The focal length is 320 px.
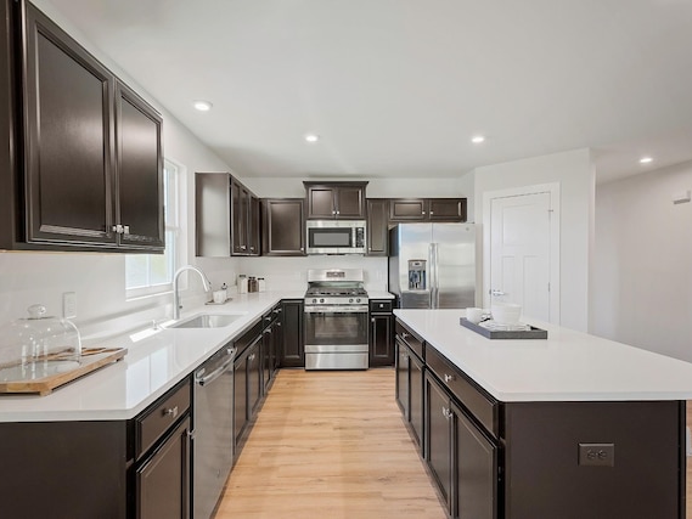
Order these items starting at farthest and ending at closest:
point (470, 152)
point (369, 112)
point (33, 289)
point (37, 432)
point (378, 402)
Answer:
point (470, 152) → point (378, 402) → point (369, 112) → point (33, 289) → point (37, 432)

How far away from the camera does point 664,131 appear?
3.15 m

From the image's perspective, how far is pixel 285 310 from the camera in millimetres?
4043

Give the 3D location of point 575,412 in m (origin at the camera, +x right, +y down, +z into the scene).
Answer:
(0.79, 0.53, 1.13)

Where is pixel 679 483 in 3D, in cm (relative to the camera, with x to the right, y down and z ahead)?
(114, 77, 114)

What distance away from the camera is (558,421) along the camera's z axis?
1.13 m

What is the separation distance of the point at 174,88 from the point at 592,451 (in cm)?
297

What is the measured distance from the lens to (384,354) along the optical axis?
162 inches

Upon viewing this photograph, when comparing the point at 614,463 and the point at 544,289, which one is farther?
the point at 544,289

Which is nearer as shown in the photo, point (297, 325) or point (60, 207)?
point (60, 207)

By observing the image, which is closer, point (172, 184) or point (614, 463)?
point (614, 463)

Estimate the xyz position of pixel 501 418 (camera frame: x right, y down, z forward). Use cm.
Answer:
(54, 56, 114)

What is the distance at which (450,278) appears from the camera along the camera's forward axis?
13.3 feet

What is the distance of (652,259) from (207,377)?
5606 millimetres

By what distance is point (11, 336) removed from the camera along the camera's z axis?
4.23ft

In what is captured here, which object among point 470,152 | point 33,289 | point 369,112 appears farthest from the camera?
point 470,152

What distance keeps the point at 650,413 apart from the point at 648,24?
6.27 ft

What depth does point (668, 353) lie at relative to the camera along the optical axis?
4295 mm

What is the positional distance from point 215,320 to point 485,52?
2.70 metres

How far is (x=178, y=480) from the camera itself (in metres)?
1.32

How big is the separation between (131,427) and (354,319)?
315cm

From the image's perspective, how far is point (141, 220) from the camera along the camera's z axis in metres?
1.61

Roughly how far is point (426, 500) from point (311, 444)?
90 cm
